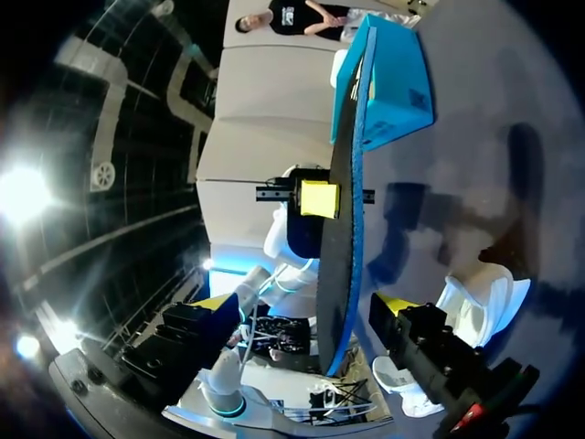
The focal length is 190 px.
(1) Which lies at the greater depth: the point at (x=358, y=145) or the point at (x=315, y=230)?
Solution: the point at (x=315, y=230)
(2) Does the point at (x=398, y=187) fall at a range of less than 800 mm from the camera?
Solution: yes
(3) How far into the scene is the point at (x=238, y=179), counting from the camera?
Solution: around 1544 mm
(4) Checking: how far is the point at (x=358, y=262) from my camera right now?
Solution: around 83 mm
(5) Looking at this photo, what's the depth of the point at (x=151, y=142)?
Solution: around 3057 mm
